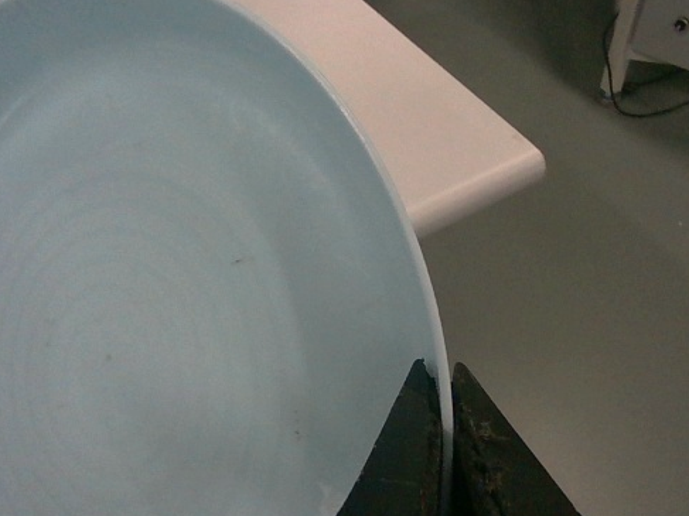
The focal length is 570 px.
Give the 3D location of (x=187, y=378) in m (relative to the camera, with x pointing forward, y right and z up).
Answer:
(0.129, -0.035, -0.027)

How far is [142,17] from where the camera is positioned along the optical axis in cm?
12.5

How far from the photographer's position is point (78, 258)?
14.4cm

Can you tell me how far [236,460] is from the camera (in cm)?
12.3

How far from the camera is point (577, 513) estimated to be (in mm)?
66

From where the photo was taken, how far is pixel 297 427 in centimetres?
11.3

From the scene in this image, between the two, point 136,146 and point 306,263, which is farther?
point 136,146

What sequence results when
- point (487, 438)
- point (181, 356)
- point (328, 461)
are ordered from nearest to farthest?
point (487, 438), point (328, 461), point (181, 356)

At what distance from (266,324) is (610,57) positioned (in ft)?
5.328

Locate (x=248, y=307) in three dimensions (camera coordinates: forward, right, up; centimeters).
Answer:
(12.3, -2.0, -1.1)

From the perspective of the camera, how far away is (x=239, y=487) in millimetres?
122

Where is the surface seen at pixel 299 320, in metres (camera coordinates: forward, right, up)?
(0.115, -0.009, -0.013)

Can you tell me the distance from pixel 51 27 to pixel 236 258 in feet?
0.223

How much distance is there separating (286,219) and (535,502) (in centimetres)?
7.2

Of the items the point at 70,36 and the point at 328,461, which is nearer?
the point at 328,461

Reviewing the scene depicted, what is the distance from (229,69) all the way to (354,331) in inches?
2.41

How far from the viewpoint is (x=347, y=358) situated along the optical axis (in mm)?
106

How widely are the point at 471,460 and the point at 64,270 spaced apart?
115 millimetres

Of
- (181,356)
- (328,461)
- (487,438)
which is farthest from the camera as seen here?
(181,356)

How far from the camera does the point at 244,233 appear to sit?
0.124m

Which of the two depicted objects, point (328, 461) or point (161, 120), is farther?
point (161, 120)

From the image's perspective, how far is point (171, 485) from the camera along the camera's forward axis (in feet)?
0.424

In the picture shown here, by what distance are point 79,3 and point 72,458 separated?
0.105 m
